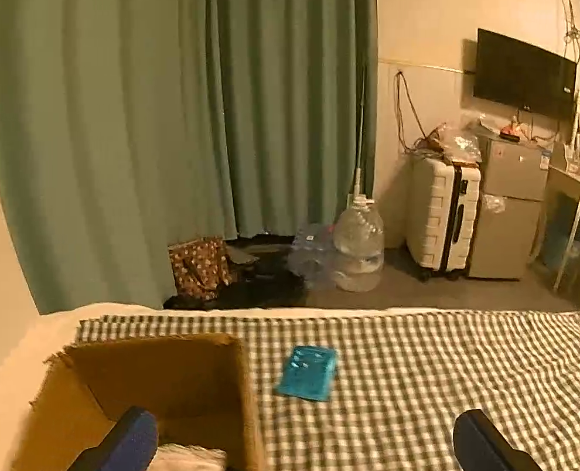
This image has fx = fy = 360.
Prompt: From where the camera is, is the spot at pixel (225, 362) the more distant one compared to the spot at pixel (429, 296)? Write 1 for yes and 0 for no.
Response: 0

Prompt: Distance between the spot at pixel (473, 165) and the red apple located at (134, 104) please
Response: I don't see the red apple anywhere in the frame.

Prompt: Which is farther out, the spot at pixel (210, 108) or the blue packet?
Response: The farther one is the spot at pixel (210, 108).

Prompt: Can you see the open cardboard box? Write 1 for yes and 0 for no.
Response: 1

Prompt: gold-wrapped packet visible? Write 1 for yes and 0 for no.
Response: 0

